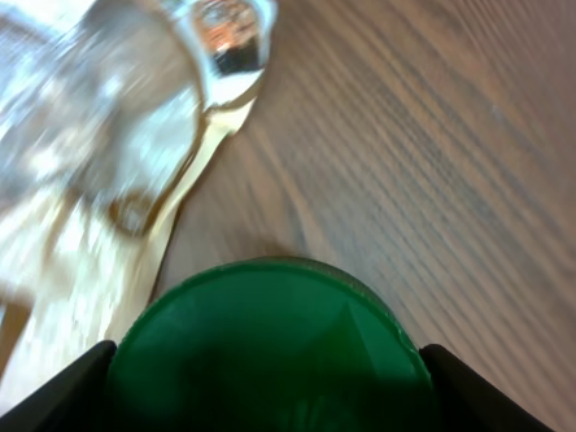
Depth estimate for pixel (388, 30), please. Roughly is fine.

about 217 millimeters

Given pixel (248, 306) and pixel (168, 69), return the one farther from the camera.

pixel (168, 69)

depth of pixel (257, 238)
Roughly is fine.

about 208 millimeters

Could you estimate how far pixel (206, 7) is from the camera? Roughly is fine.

about 191 millimeters

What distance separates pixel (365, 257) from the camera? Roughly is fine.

about 211 millimeters

